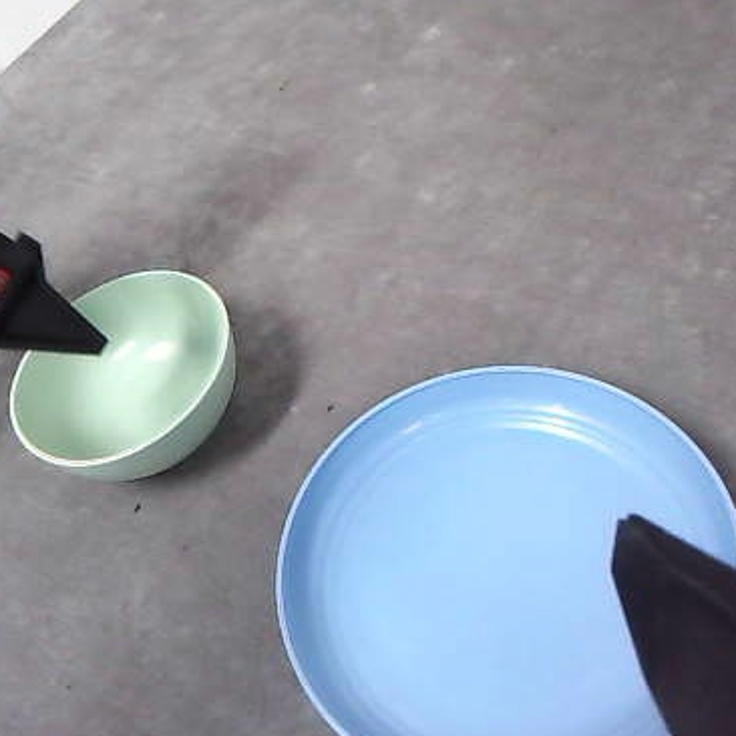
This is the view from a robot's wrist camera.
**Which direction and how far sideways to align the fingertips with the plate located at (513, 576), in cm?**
right: 10.5

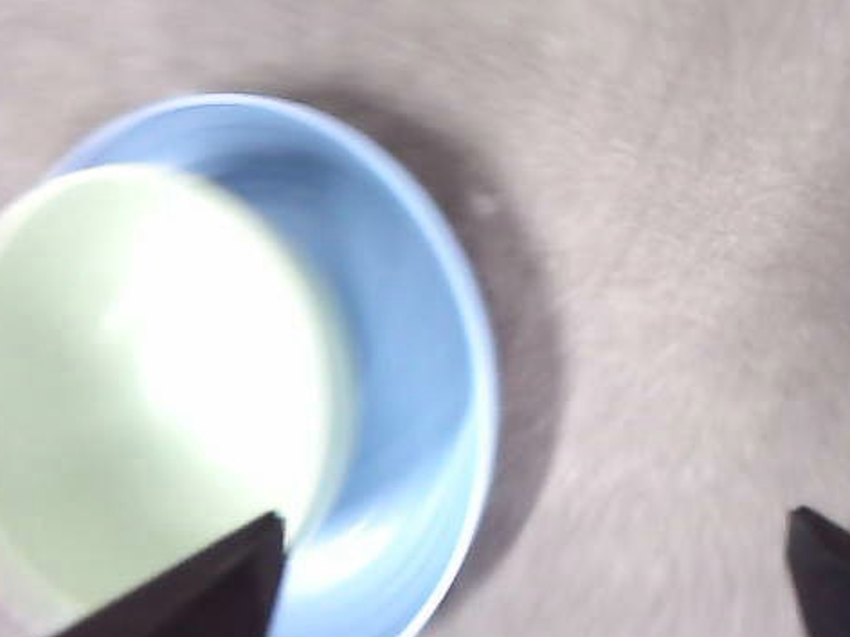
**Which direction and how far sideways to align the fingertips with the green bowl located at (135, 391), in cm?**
left: 13.8

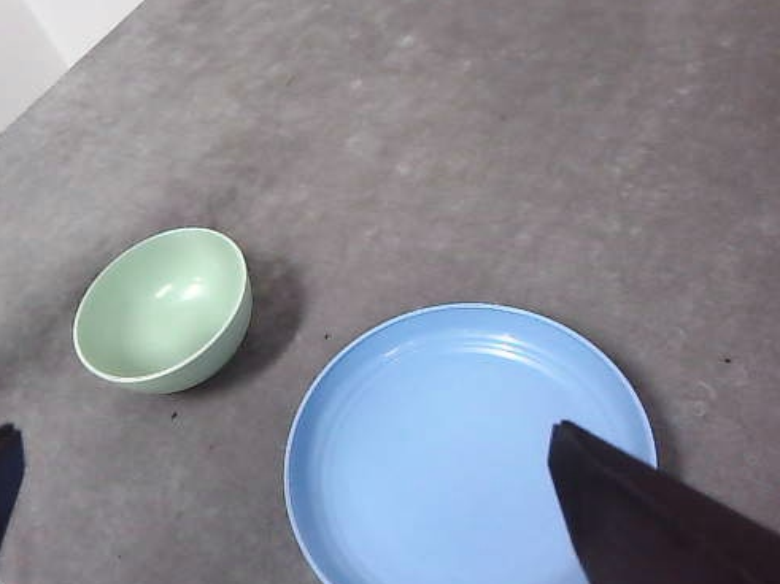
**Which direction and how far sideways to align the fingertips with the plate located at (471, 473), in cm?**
right: 10.4

